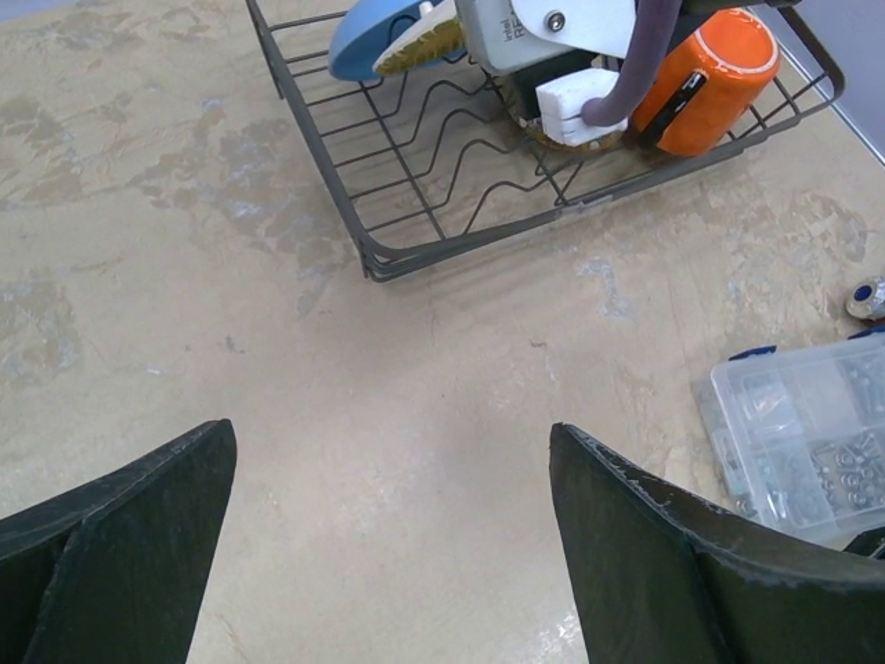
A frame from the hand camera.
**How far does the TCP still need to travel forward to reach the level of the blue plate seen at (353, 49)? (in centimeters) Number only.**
31.6

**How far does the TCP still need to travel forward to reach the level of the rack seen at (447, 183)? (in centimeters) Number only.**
34.1

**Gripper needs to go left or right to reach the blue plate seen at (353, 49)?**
left

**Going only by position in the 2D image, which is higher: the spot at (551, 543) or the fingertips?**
the fingertips

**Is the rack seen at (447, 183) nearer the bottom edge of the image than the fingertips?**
no

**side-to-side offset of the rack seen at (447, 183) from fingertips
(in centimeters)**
right 3.0

